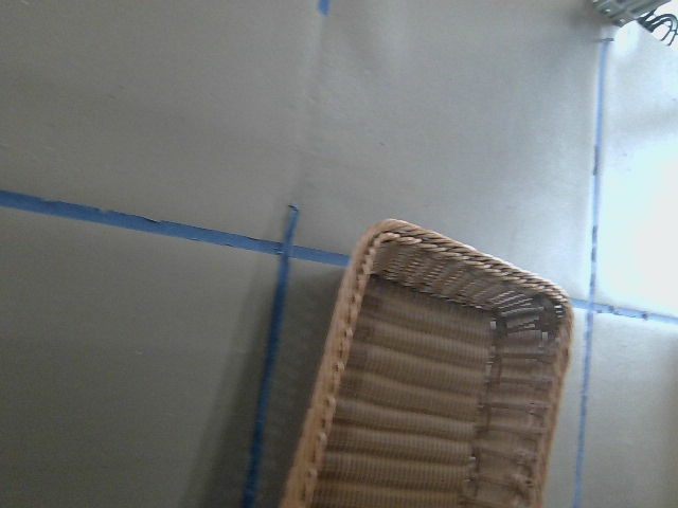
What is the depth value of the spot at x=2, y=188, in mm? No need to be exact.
The spot at x=2, y=188 appears at a camera distance of 304 millimeters.

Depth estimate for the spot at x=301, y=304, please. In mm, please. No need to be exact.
The camera is separated from the spot at x=301, y=304 by 428 millimeters.

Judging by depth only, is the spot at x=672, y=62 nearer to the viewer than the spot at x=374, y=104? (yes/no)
No.

